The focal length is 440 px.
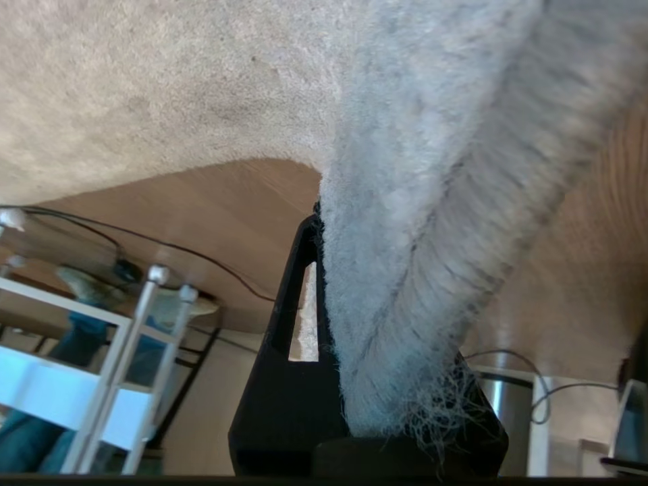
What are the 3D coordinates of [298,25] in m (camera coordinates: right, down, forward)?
(-0.019, -0.153, 0.315)

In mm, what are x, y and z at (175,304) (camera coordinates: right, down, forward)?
(-411, 171, 1215)

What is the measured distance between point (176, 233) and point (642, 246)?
69.5 centimetres

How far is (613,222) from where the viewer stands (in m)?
0.47

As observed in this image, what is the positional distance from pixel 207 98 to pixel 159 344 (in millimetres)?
871

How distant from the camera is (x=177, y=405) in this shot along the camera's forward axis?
5.533 feet

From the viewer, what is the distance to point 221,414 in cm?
188.5

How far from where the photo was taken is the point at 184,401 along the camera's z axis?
171.6 cm

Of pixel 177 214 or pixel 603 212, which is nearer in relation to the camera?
pixel 603 212

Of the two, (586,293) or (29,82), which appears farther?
(586,293)

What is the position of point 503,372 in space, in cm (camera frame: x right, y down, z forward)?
(47.2, 34.0, 118.1)

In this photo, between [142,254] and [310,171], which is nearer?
[310,171]

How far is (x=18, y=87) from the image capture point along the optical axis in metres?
0.46

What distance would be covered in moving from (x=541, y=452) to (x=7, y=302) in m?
1.88

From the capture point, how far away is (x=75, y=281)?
54.63 inches

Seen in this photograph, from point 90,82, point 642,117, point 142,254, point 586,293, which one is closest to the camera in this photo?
point 642,117

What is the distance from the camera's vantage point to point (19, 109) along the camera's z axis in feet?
1.68

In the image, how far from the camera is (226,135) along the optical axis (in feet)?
1.51

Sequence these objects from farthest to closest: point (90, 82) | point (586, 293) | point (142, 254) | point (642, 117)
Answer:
1. point (142, 254)
2. point (586, 293)
3. point (90, 82)
4. point (642, 117)

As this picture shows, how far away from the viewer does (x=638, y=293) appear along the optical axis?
1.952 ft

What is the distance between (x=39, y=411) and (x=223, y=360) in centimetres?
84.0

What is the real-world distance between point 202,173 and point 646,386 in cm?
60.5
